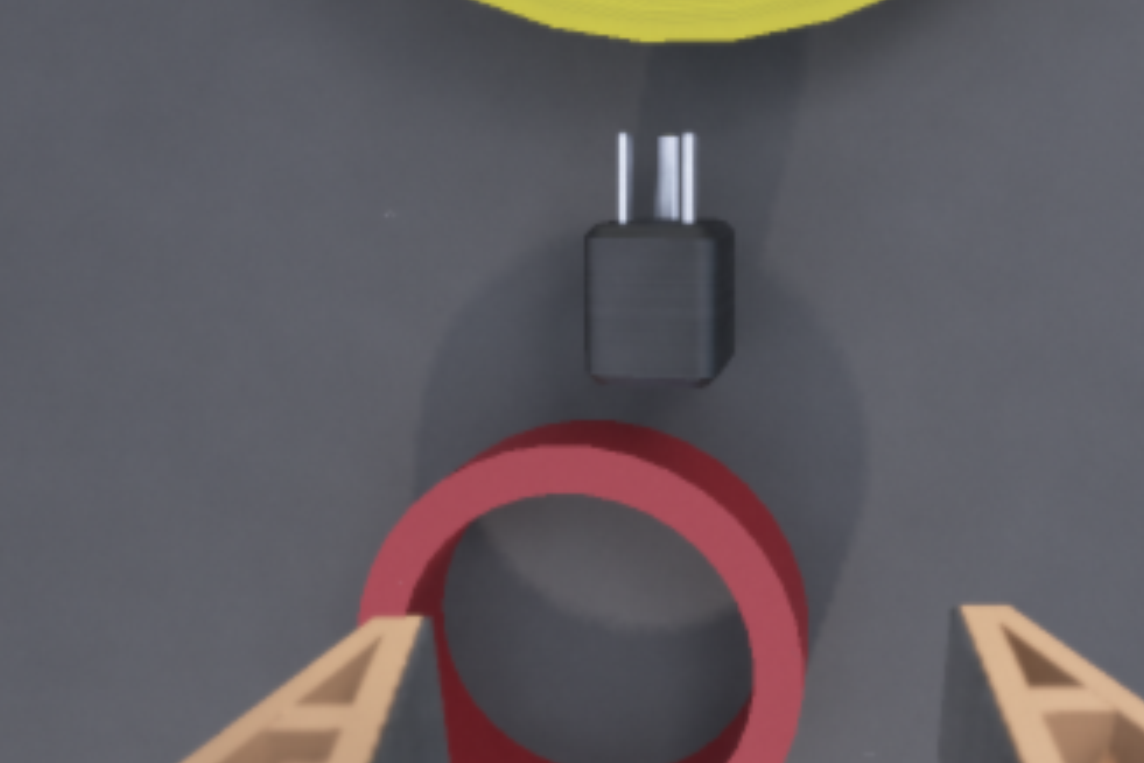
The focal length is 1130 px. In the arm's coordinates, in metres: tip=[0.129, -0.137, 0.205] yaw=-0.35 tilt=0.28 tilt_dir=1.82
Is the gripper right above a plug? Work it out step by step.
Plug: pixel (659, 285)
Where the gripper would land: (793, 394)
Error right in the picture ~ -0.023 m
Error up in the picture ~ 0.027 m
Picture right, in the arm's axes = (cos(yaw), sin(yaw)) = (cos(-0.35), sin(-0.35)) = (0.939, -0.343)
Picture up, in the arm's axes = (-sin(yaw), cos(yaw)) = (0.343, 0.939)
Move = error right * picture right + error up * picture up = -0.023 * (0.939, -0.343) + 0.027 * (0.343, 0.939) = (-0.012, 0.033) m
Goal = tip + move = (0.129, -0.137) + (-0.012, 0.033) = (0.117, -0.104) m
Distance to move = sqrt((-0.012)**2 + 0.033**2) = 0.035 m
Lined up (within 0.02 m)? 0.035 >= 0.02, so no
